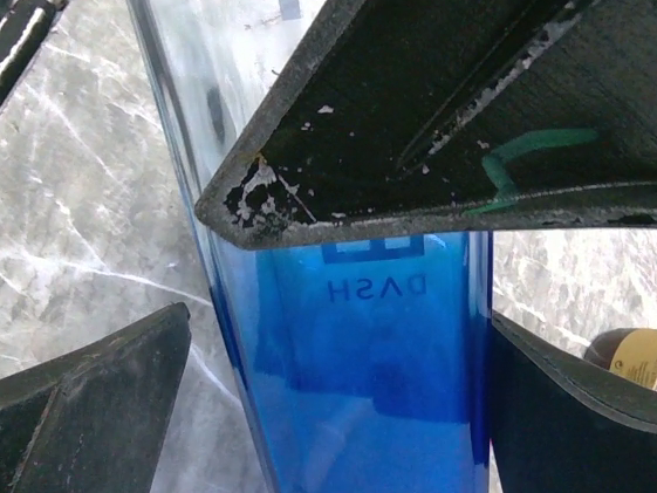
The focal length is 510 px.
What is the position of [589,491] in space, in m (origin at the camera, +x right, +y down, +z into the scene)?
(0.039, 0.037, 0.074)

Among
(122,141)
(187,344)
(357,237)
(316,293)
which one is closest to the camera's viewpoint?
(357,237)

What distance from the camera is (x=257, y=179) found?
0.085 meters

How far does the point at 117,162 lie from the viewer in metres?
0.228

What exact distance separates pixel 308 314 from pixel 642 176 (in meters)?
0.066

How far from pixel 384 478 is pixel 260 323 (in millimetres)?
50

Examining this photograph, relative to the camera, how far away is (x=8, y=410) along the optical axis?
75mm

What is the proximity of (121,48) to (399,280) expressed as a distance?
19.1 cm

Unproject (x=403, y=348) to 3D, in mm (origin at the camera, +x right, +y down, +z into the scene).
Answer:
(17, 22, 111)

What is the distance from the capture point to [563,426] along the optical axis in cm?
8.3

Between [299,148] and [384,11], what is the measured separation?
24 mm

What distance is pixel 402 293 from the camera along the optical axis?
4.16 inches

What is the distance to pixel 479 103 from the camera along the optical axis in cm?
7.2

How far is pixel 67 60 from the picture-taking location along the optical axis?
22.2 cm

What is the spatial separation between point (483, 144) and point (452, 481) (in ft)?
0.287

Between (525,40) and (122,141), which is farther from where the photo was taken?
(122,141)

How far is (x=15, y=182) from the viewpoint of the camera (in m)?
0.211

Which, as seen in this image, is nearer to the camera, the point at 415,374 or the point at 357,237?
the point at 357,237

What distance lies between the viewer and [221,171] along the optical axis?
8.5 centimetres

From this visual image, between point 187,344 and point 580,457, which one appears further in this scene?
point 187,344

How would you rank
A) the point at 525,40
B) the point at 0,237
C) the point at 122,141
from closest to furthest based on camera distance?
the point at 525,40, the point at 0,237, the point at 122,141

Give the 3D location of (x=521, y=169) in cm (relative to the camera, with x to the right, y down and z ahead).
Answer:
(3.0, -1.2, 7.7)

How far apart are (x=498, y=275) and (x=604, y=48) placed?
263 mm
